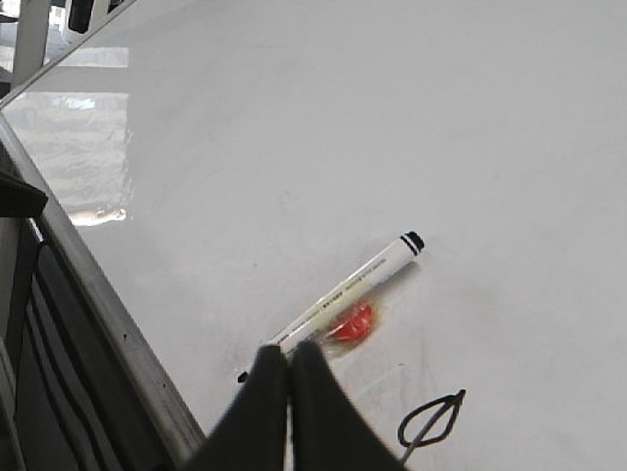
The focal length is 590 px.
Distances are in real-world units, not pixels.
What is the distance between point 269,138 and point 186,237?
11.3cm

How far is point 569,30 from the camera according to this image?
43.2 centimetres

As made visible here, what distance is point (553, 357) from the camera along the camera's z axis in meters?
0.310

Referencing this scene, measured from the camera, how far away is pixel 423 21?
51.1 cm

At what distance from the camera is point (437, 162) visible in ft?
1.367

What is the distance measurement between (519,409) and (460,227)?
12.0cm

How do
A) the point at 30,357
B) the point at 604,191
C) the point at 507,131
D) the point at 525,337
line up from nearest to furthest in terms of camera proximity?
the point at 525,337 < the point at 604,191 < the point at 507,131 < the point at 30,357

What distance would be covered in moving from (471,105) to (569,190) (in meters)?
0.106

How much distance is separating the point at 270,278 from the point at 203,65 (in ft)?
1.031

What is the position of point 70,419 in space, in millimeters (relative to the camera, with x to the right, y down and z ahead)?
(-260, 197, 627)

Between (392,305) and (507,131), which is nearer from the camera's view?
(392,305)

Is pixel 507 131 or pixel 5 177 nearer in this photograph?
pixel 507 131

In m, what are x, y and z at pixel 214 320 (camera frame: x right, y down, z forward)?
(-0.070, 0.060, 0.416)

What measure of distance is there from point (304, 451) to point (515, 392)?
10.22 inches

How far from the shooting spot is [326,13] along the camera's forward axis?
58.6 cm

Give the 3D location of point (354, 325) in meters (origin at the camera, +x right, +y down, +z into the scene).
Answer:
(0.025, 0.054, 0.360)

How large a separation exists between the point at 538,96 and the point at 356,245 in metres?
0.162

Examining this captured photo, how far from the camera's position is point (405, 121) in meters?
0.452

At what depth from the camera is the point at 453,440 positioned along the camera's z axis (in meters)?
0.306

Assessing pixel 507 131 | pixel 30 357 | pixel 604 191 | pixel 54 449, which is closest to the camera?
pixel 604 191

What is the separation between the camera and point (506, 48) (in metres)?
0.449

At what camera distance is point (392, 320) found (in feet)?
1.187

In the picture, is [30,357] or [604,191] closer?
[604,191]
